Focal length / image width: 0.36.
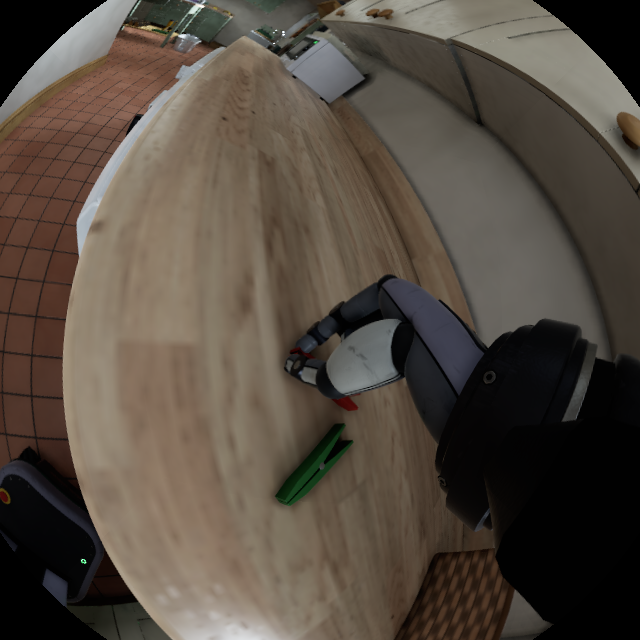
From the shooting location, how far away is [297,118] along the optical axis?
376 millimetres

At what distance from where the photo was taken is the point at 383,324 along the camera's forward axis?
0.083m

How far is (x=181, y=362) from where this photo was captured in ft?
0.332

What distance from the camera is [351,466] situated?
0.163 m

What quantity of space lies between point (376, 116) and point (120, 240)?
1.036 meters

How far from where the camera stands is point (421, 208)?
0.545 metres

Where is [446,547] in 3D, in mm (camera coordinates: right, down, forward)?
(262, 471, 258)

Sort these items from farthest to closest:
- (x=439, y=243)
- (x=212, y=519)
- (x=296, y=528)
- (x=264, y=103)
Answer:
(x=439, y=243) > (x=264, y=103) > (x=296, y=528) > (x=212, y=519)

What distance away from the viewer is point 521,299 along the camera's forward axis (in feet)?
1.262

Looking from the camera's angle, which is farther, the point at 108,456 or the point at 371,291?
the point at 371,291

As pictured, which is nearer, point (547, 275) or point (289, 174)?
point (289, 174)

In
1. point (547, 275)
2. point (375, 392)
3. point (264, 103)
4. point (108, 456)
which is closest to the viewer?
point (108, 456)

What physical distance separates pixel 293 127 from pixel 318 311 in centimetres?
38.6

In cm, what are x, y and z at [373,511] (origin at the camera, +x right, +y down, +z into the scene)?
(5.0, 17.9, 16.0)

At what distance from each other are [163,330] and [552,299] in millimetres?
645

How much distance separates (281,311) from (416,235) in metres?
0.531

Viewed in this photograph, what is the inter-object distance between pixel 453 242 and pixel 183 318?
1.986 feet

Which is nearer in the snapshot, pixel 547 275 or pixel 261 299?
pixel 261 299

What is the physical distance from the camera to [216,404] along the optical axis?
0.108 meters

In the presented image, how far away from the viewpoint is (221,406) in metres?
0.109

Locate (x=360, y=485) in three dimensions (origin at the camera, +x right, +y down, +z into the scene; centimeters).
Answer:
(3.5, 14.2, 16.2)

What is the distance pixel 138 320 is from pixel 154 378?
0.030m

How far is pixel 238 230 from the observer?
0.159 m
